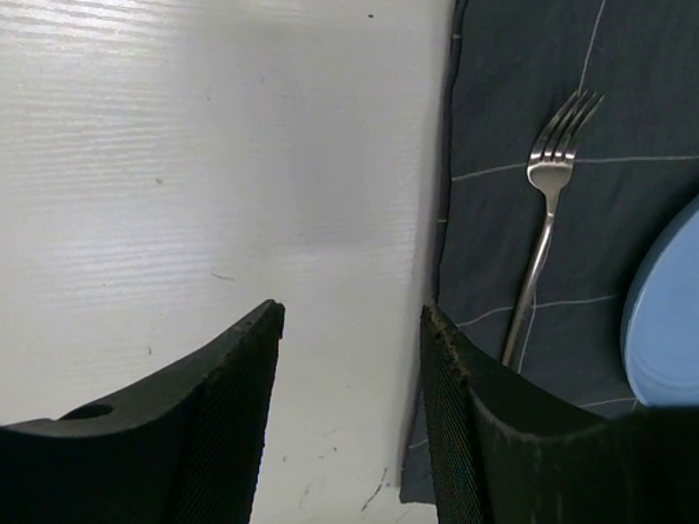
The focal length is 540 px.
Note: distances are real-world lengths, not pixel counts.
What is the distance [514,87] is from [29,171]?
0.720 ft

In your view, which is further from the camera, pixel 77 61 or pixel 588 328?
pixel 588 328

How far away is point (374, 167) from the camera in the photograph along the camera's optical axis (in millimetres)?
263

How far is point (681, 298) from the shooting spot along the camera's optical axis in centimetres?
34.4

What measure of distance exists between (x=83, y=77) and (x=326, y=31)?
101 mm

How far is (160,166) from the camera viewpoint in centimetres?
24.1

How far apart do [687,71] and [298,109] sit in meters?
0.20

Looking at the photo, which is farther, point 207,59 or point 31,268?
point 31,268

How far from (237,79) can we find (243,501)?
0.586 ft

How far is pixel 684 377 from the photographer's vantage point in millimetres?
376

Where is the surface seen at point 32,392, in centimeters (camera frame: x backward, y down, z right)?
(-27.9, 6.6, -16.0)

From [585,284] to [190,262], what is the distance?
0.23 m

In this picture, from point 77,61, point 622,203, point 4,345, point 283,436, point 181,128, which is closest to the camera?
point 77,61

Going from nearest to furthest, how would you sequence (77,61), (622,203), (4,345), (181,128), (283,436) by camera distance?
(77,61) → (181,128) → (4,345) → (622,203) → (283,436)

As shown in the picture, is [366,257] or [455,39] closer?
[455,39]

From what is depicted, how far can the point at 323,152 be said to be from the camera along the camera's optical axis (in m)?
0.25

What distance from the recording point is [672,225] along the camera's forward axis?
0.992ft

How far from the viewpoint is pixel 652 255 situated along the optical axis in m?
0.31

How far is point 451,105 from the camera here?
0.814 ft

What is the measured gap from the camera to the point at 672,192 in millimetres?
303

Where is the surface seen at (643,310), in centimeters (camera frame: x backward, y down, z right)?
(-33.8, 3.1, 18.7)

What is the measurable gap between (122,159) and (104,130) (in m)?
0.01

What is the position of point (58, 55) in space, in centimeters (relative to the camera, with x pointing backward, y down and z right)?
(-21.3, -8.1, -11.4)
